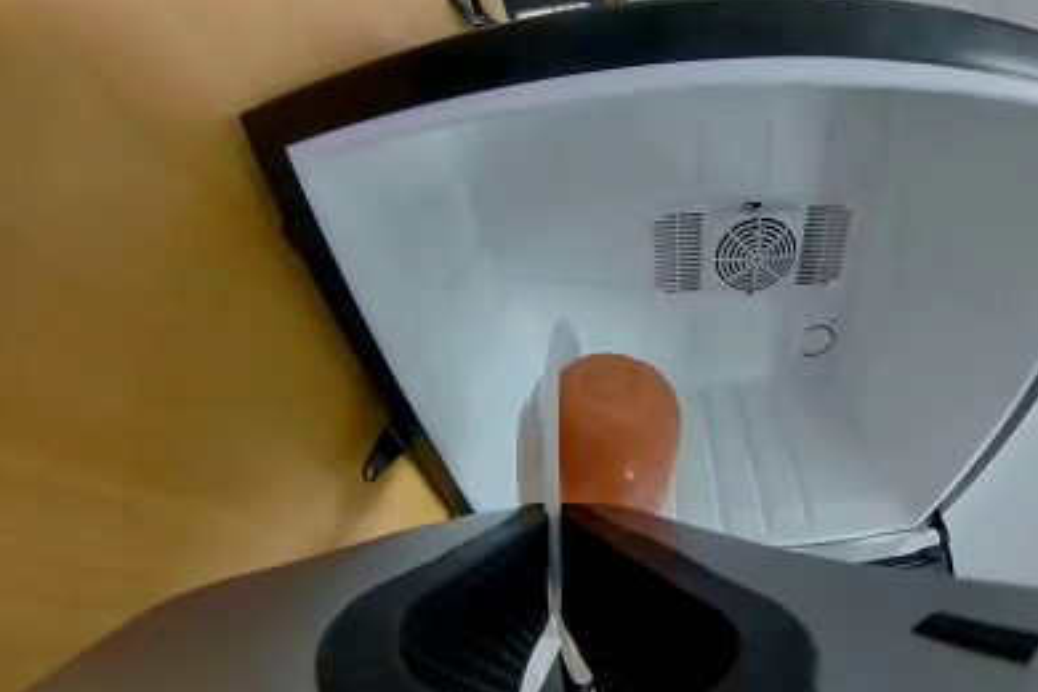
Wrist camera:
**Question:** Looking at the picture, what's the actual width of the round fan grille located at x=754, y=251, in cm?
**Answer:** Looks like 8 cm.

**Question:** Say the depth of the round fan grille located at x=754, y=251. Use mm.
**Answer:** 365 mm, roughly.

